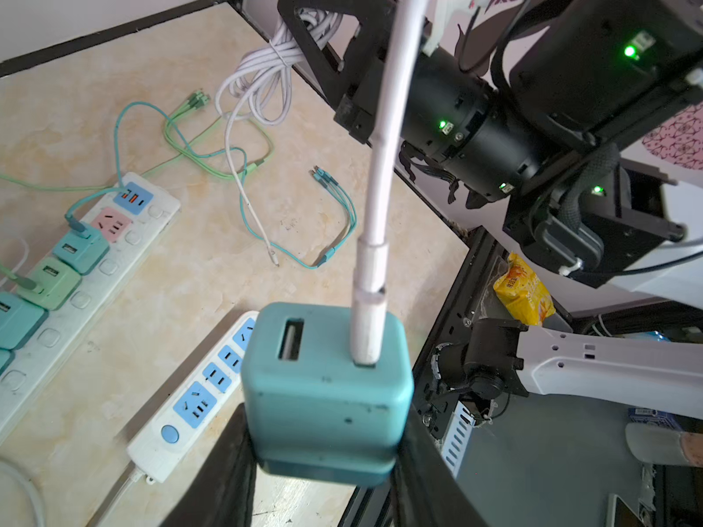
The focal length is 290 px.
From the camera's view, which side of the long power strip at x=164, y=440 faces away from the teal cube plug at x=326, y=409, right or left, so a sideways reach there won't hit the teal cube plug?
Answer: left
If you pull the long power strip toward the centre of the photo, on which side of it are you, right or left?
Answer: right
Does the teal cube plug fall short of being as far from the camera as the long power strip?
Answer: yes
